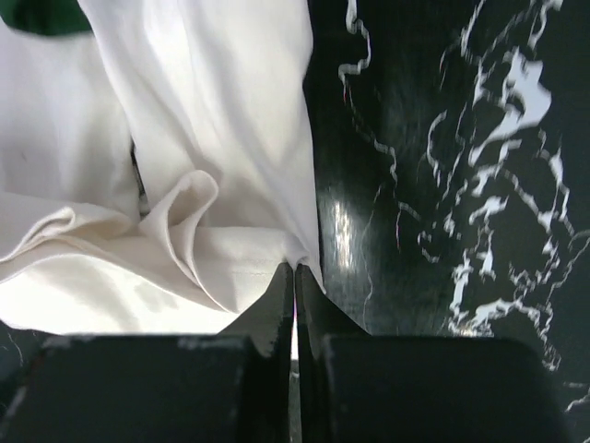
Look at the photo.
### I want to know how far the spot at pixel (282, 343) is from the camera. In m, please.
Its depth is about 0.075 m.

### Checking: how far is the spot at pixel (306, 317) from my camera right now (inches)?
I'd say 3.5 in.

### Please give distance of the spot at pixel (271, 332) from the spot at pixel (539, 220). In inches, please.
It comes to 8.1 in.

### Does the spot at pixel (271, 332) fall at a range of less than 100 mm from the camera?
yes

